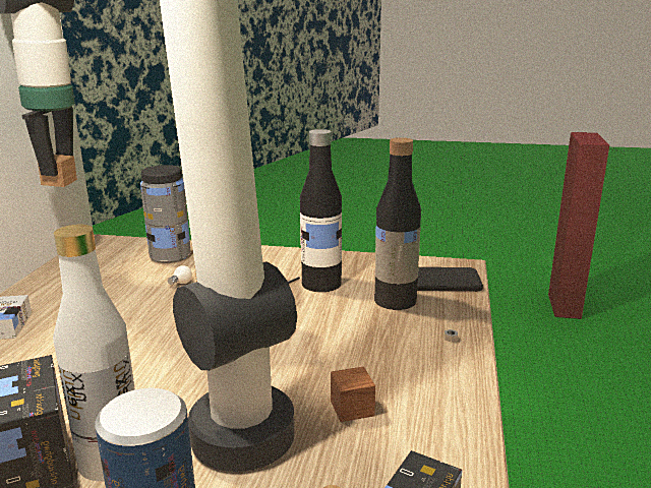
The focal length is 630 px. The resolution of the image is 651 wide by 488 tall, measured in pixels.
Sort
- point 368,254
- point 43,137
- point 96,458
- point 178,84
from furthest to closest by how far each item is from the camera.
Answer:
point 368,254
point 43,137
point 96,458
point 178,84

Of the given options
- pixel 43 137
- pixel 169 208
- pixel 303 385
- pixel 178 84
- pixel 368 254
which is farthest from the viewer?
pixel 368 254

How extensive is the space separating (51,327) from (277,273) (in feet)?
1.384

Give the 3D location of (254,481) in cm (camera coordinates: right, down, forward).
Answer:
(-6.4, 21.4, 57.0)

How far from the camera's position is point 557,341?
2.234 m

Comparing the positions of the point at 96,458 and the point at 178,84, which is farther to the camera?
the point at 96,458

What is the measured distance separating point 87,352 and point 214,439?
0.139 metres

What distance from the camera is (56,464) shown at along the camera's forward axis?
53.9 centimetres

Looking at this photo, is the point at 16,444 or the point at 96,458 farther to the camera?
the point at 96,458

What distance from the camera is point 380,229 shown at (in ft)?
2.769

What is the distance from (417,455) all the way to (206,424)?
196mm

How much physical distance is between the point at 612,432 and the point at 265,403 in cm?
150.8

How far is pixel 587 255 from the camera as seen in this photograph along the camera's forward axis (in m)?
2.283

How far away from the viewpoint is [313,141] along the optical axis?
86.2cm

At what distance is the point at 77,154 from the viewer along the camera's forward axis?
110.6cm

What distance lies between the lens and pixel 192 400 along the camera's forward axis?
0.685 m

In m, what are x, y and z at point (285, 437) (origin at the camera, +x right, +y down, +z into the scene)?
(-0.038, 0.182, 0.593)

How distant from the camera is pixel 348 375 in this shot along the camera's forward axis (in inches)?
25.97

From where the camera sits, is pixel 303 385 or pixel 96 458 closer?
pixel 96 458

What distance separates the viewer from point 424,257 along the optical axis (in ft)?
3.428

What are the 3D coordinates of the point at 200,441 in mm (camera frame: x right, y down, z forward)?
(-114, 181, 578)

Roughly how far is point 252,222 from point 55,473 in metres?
0.274

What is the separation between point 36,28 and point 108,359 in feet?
1.670
